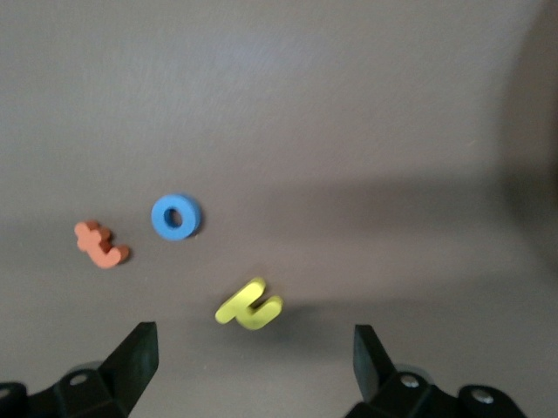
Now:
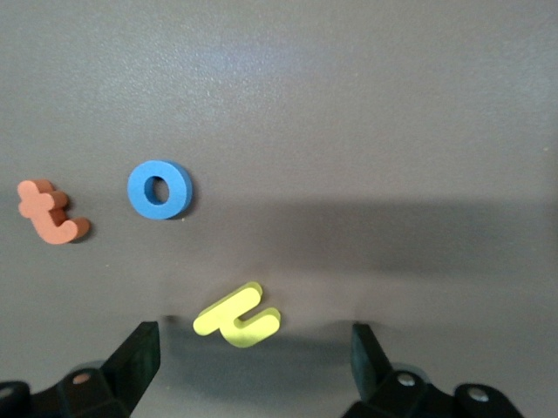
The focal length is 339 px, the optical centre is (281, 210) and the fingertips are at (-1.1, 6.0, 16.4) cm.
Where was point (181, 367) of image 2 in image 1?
[213, 350]
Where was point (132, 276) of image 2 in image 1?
[166, 285]
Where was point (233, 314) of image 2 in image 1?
[244, 305]
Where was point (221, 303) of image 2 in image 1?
[233, 297]
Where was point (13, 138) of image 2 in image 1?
[65, 190]
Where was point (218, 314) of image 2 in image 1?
[233, 306]
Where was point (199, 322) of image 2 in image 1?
[219, 314]
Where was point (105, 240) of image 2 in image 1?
[142, 260]
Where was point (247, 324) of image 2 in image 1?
[256, 311]
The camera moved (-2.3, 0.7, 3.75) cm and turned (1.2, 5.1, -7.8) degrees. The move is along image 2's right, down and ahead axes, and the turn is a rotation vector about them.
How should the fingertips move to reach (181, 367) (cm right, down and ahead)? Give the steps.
In image 1: (213, 350)
Lens distortion: small
Corrected for the turn = (213, 350) rotated by (-1.2, -5.1, 7.8) degrees = (161, 349)
Shift in x = 161 - 181 = -20 px
Pixels from centre = 161 - 281 = -120 px
Depth = (focal length * move right - pixels from centre * move ahead) / shift = (339 * (-2.3) - (-120) * 3.75) / (-20) = (-779.7 - (-450)) / (-20) = -329.7 / (-20) = 16.5 cm
Right of the camera ≈ -4.9 cm
Down from the camera ≈ 7.8 cm
From the fingertips = (right, down, depth) - fingertips = (-4.9, 7.8, 16.5) - (-1.1, 6.0, 16.4) = (-3.8, 1.8, 0.1) cm
Is that point where the fingertips would close? maybe
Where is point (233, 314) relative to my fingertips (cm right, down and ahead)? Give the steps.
In image 1: (244, 305)
Lens distortion: small
Corrected for the turn = (244, 305) rotated by (-1.2, -5.1, 7.8) degrees = (199, 306)
Shift in x = 199 - 233 = -34 px
Pixels from centre = 199 - 281 = -82 px
Depth = (focal length * move right - pixels from centre * move ahead) / shift = (339 * (-2.3) - (-82) * 3.75) / (-34) = (-779.7 - (-307.5)) / (-34) = -472.2 / (-34) = 13.9 cm
Right of the camera = (x - centre x) * depth / focal length = (233 - 281) * 13.9 / 339 = -2.0 cm
Down from the camera = (y - centre y) * depth / focal length = (314 - 210) * 13.9 / 339 = 4.3 cm
From the fingertips = (right, down, depth) - fingertips = (-2.0, 4.3, 13.9) - (-1.1, 6.0, 16.4) = (-0.9, -1.7, -2.5) cm
Is that point where the fingertips would close? no
